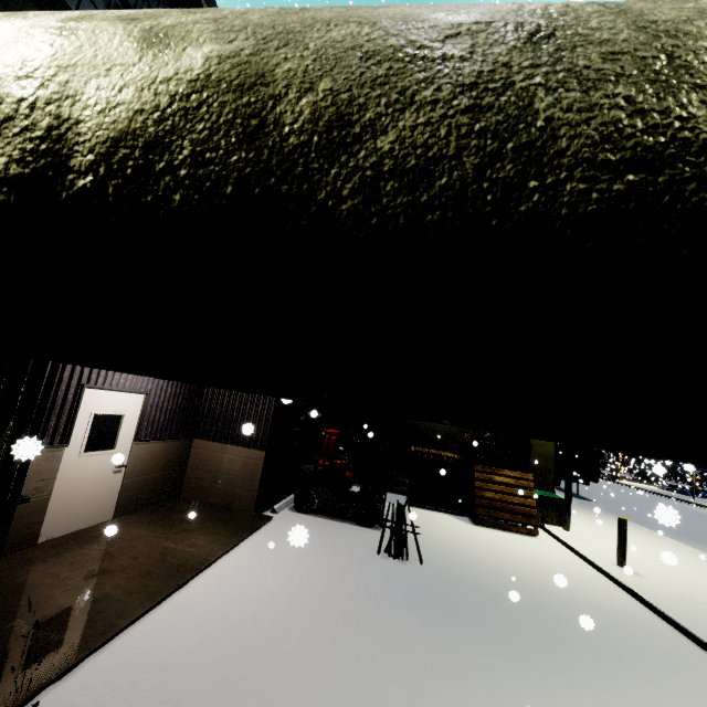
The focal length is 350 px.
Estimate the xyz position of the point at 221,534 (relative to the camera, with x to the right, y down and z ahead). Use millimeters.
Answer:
(-2649, 3624, 7094)

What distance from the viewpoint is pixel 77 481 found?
6070mm

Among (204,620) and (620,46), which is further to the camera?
(204,620)

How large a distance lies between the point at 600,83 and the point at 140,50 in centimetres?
84

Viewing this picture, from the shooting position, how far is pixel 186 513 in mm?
7961

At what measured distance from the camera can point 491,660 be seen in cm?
457

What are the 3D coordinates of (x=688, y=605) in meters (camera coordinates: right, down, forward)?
(6.74, 5.07, 7.10)

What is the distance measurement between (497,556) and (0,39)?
10.7 metres

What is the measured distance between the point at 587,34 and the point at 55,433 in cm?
729

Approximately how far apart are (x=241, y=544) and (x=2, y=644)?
3.77 m

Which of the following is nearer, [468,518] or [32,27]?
[32,27]

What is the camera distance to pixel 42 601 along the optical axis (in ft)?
13.8

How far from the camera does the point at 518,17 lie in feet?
2.09

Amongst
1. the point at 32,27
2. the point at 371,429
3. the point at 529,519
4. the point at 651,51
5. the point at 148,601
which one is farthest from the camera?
the point at 371,429

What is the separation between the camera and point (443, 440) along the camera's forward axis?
19141mm

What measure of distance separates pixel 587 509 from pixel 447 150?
21550 millimetres

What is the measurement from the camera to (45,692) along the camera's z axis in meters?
3.09

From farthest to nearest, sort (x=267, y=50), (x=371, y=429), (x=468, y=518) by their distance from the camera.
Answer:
(x=371, y=429) → (x=468, y=518) → (x=267, y=50)

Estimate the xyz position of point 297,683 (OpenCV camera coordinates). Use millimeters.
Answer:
(-576, 3407, 3652)

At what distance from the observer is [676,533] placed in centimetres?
1641

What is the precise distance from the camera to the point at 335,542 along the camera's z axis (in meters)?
7.82

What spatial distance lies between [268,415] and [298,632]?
5.27 metres

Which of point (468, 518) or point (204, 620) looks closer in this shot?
point (204, 620)
